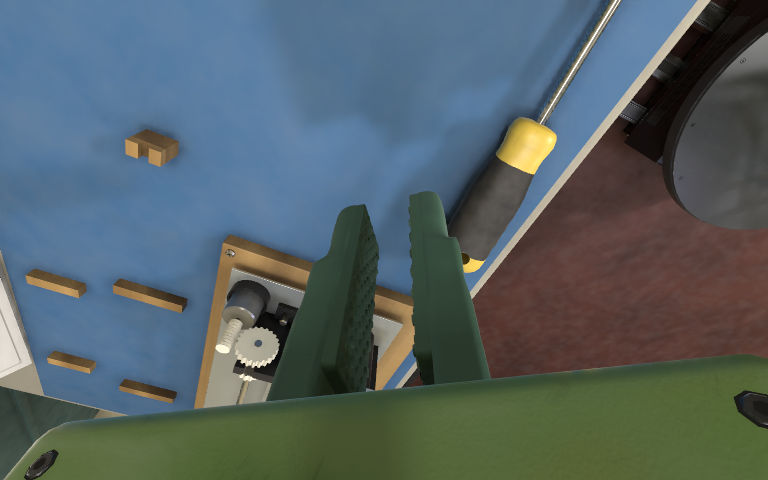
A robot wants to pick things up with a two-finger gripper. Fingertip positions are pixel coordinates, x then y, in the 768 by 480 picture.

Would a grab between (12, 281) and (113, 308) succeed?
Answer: No

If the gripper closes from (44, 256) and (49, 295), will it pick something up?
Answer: Yes

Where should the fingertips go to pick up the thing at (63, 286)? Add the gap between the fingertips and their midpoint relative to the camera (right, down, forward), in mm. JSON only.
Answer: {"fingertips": [[18, 266], [99, 295]], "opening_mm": 63, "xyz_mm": [-276, 35, 292]}

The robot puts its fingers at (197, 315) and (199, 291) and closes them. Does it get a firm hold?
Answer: No

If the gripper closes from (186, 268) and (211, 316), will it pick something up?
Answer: No

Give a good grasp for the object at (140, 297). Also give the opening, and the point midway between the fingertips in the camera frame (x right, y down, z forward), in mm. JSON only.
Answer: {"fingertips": [[137, 268], [165, 315]], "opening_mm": 56, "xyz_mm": [-199, 46, 294]}

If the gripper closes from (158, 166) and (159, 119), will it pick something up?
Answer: Yes

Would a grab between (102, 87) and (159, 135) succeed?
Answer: No

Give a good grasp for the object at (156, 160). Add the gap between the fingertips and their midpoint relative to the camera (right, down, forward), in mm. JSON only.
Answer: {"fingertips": [[134, 118], [183, 166]], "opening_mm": 36, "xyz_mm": [-140, -60, 214]}

